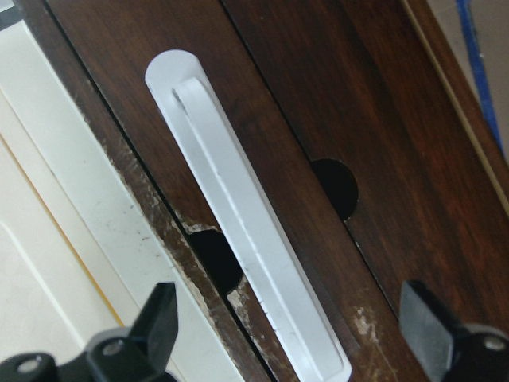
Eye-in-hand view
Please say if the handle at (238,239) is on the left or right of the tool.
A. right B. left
B. left
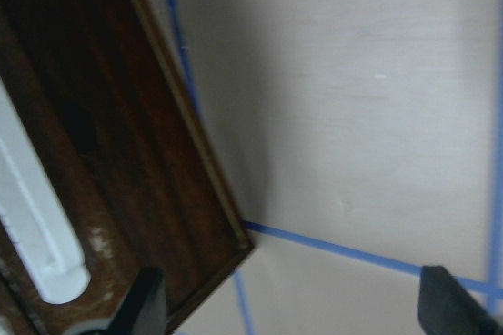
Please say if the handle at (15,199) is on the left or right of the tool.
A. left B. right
A. left
